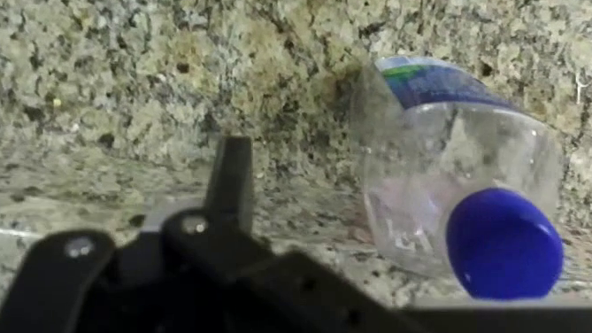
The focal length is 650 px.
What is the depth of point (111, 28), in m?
0.337
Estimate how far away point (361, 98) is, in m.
0.317
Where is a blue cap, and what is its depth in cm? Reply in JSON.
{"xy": [502, 238], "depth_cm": 17.8}
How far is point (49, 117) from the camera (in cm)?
34.6
